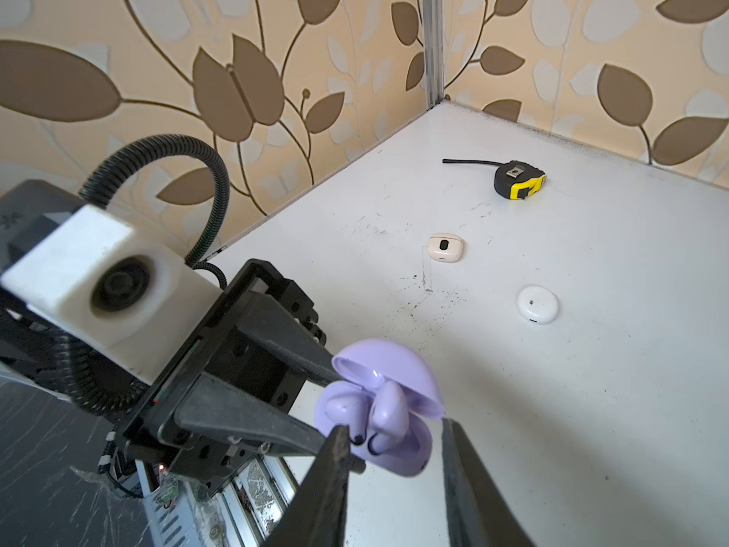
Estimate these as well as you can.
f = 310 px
Along the viewing direction, how far away is pixel (474, 99)? Tell me briefly.
About 0.73 meters from the camera.

Along the viewing direction, how far away is pixel (137, 440)? Tell me briefly.
About 0.15 meters from the camera.

Along the viewing direction, how far away is pixel (725, 254)? Tell me briefly.
About 0.37 meters from the camera.

Along the viewing direction, how far away is pixel (480, 108)? Tell me briefly.
About 0.73 meters from the camera.

Along the viewing direction, how far away is pixel (166, 119)? Tell me briefly.
About 0.49 meters from the camera.

Along the viewing direction, how far away is pixel (674, 133)? Tell me briefly.
About 0.47 meters from the camera.

Estimate, in the real 3D scene, the distance from pixel (674, 133) to pixel (480, 108). Tell me briefly.
roughly 0.39 meters

